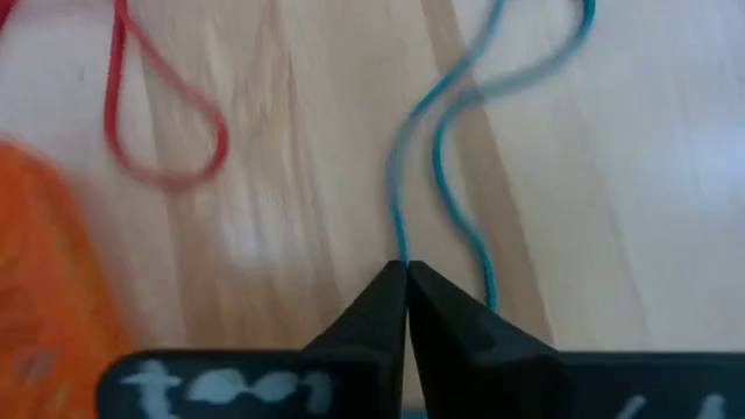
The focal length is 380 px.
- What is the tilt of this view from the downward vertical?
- 5°
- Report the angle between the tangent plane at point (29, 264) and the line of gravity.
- 81°
